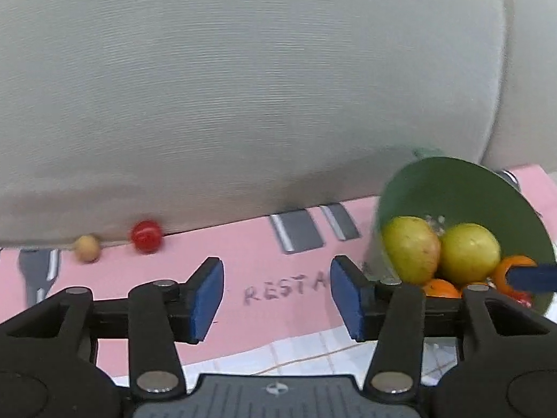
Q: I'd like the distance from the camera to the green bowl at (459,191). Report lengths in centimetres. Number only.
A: 39.7
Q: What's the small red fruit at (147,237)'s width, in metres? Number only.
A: 0.031
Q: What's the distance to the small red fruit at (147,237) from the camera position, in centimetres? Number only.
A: 34.7
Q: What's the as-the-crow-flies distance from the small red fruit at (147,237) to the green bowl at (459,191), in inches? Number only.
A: 12.6
